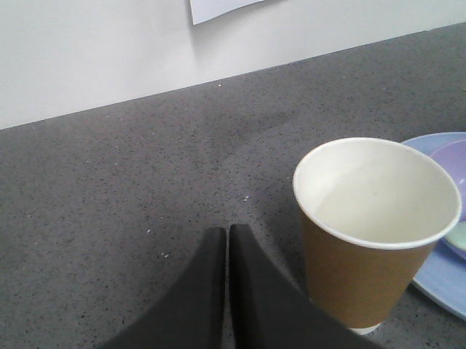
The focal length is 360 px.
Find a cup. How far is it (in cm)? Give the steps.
Location: (377, 201)
Endpoints: (307, 288), (410, 148)
Apparent size = √((410 - 307)² + (288 - 148)²) = 174 px
Real size ≈ 12.3 cm
Depth = focal length × real size / apparent size = 360 × 12.3 / 174 = 25.4 cm
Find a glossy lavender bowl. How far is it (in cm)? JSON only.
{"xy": [450, 156], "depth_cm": 33.5}
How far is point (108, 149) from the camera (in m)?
0.478
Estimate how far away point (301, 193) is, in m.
0.217
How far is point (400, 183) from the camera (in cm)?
24.2
